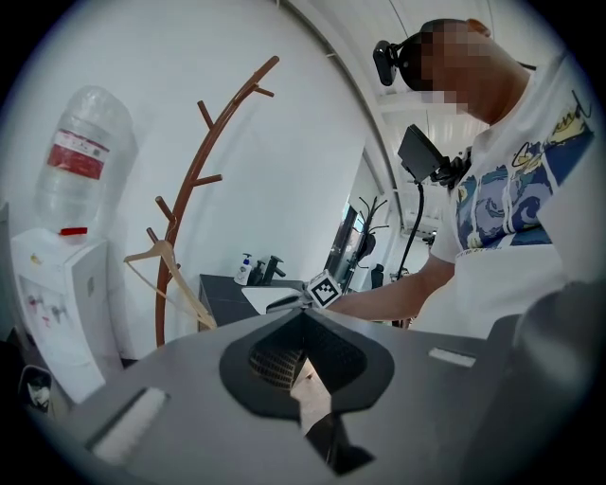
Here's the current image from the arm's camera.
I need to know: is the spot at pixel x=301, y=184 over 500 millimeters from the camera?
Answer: Yes.
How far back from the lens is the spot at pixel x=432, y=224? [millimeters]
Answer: I'd estimate 3405 millimeters.
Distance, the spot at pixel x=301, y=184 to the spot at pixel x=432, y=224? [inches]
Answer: Approximately 179.1 inches.
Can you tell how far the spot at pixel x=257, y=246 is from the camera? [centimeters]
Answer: Looks like 83.6 centimeters.
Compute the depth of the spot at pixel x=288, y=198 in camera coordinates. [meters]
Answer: About 0.905 meters.
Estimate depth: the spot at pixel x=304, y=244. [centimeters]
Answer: The camera is 113.3 centimeters from the spot at pixel x=304, y=244.
